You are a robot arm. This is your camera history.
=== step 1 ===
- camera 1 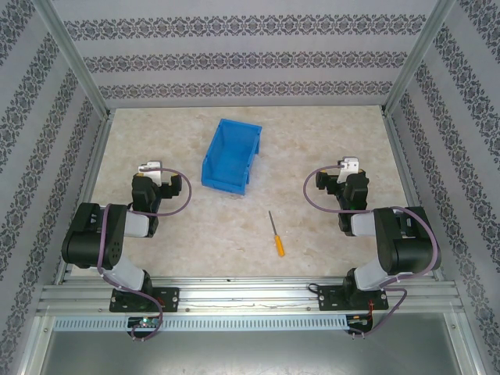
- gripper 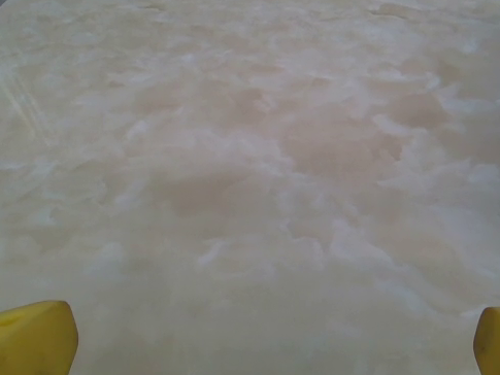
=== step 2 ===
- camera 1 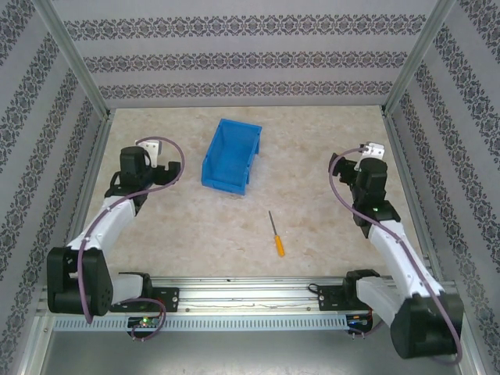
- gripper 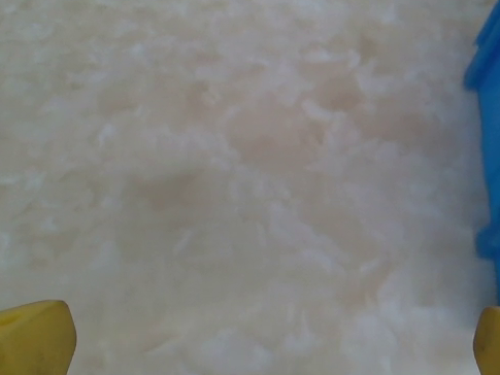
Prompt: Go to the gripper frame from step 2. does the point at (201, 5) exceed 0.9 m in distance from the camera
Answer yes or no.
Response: no

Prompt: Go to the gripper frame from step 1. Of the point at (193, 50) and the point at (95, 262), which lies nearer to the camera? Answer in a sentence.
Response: The closer one is the point at (95, 262).

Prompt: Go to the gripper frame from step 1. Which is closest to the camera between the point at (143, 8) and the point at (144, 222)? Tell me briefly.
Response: Closer: the point at (144, 222)

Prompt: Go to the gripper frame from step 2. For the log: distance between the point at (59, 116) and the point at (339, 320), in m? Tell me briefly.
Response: Somewhere around 0.252 m.

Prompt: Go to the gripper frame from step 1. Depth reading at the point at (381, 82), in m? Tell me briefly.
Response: 0.280 m.

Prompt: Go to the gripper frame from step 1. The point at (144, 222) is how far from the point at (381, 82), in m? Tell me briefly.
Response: About 0.186 m, straight-line.

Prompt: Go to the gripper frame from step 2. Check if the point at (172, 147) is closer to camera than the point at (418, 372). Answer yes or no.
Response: no

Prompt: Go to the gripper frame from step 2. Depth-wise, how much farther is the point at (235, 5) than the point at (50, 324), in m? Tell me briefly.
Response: Just about 0.277 m.

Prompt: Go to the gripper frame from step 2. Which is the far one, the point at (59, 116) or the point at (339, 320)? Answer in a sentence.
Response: It's the point at (59, 116).

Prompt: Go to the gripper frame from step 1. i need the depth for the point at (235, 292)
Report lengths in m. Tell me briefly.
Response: 0.180 m or so.

